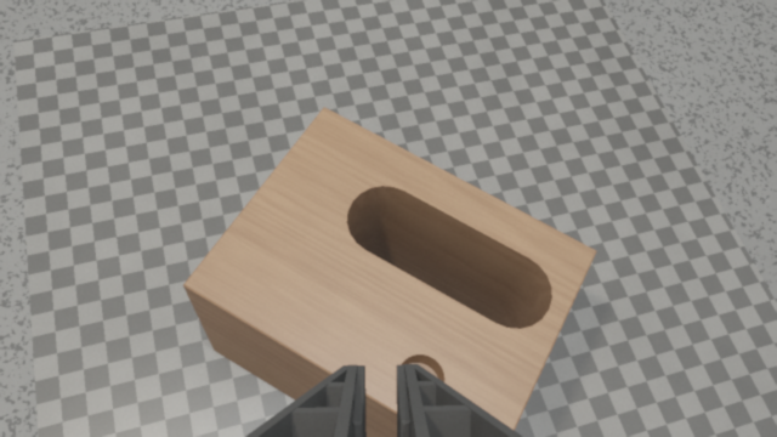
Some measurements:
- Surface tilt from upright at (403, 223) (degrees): 0
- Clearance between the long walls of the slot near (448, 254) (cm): 3
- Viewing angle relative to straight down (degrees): 28
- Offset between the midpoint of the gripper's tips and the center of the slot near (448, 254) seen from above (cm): 7
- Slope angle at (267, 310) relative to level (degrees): 0
